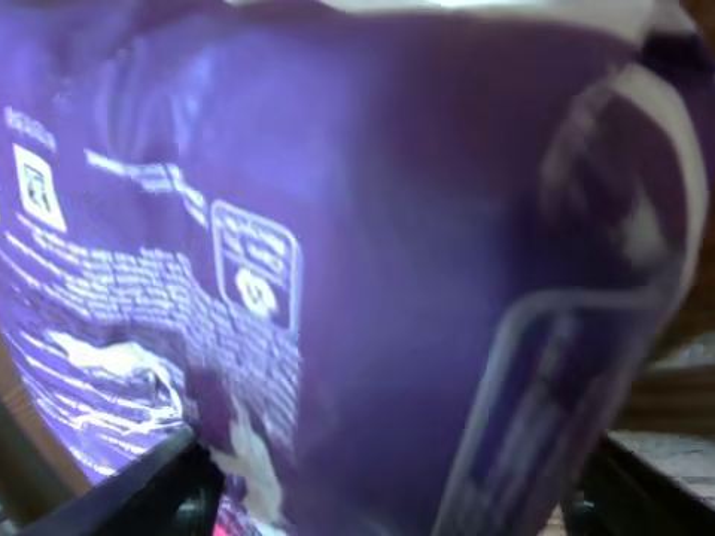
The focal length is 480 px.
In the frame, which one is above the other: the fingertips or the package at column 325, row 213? the package at column 325, row 213
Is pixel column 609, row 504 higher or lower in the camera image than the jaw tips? lower
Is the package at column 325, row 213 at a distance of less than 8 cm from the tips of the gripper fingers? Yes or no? yes
